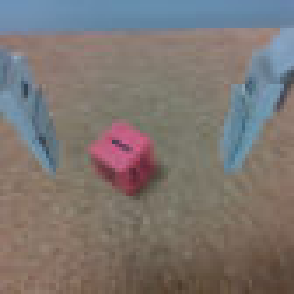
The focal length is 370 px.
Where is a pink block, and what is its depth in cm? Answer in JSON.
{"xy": [124, 159], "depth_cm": 26.3}
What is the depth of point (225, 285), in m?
0.24
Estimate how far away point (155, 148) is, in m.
0.31
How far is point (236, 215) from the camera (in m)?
0.27
